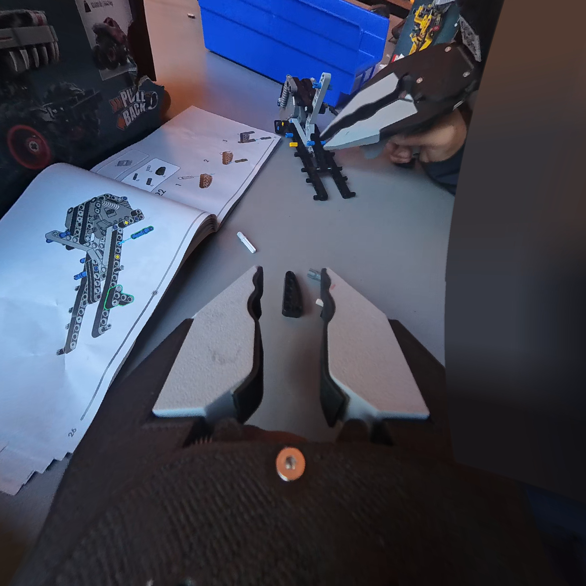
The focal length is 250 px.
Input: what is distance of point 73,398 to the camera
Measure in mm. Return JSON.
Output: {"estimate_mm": 132}
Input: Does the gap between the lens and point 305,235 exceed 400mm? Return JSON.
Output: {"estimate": false}
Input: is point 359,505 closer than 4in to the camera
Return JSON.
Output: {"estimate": true}
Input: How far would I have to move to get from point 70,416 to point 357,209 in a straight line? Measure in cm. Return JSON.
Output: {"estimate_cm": 29.7}
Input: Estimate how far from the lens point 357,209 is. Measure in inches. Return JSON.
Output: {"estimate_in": 11.3}
